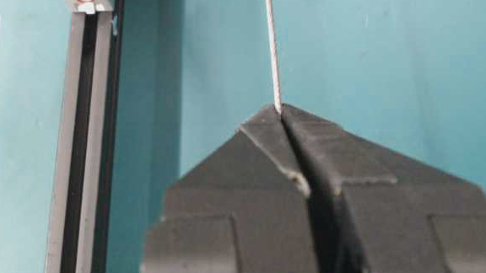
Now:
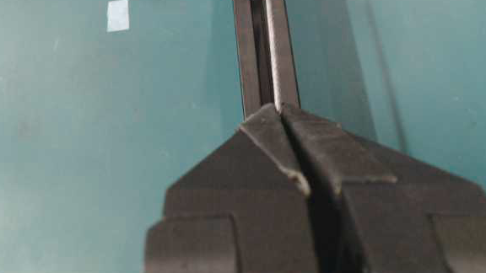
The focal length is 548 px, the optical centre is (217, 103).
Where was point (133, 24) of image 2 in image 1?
[1, 40]
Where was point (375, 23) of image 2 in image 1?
[201, 67]
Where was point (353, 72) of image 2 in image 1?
[175, 109]
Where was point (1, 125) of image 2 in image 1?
out of view
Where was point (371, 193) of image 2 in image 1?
on the gripper
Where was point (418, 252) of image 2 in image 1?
on the gripper
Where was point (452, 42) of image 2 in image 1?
[258, 92]
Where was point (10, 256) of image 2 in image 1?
out of view
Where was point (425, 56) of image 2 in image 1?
[234, 102]
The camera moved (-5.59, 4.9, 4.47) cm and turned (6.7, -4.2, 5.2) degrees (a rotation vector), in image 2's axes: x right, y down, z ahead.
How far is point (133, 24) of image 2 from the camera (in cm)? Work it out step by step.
In image 1: (1, 40)
Lens distortion: small
With the camera's turn undone = (1, 40) rotated by (-6.7, 4.2, -5.2) degrees = (45, 122)
Parallax in y = 122 - 24 = 98 px
Pixels from centre = 122 - 103 = 19 px
Depth = (focal length * move down - pixels from centre * move ahead) / parallax = (548 * 4.9 - 19 * 4.47) / 98 = (2685.2 - 84.93) / 98 = 2600.27 / 98 = 26.5 cm
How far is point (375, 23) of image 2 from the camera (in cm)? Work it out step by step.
In image 1: (201, 67)
Lens distortion: small
With the camera's turn undone = (201, 67) rotated by (-6.7, 4.2, -5.2) degrees = (241, 131)
Parallax in x = 241 - 375 = -134 px
Pixels from centre = 241 - 217 = 24 px
Depth = (focal length * move right - pixels from centre * move ahead) / parallax = (548 * (-5.59) - 24 * 4.47) / (-134) = (-3063.32 - 107.28) / (-134) = -3170.6 / (-134) = 23.7 cm
